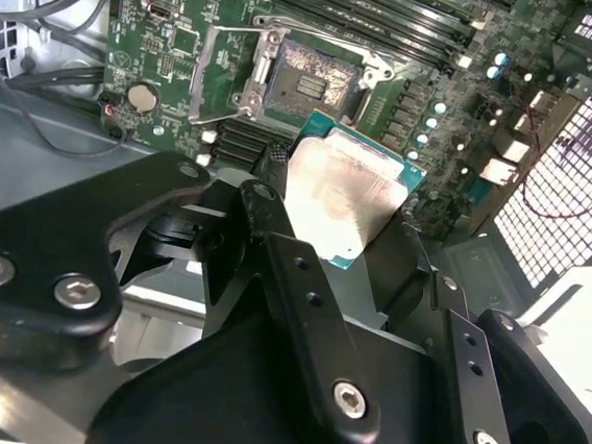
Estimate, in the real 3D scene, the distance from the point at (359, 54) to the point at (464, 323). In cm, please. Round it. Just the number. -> 23
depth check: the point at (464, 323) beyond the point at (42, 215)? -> yep
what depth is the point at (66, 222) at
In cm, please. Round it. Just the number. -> 7
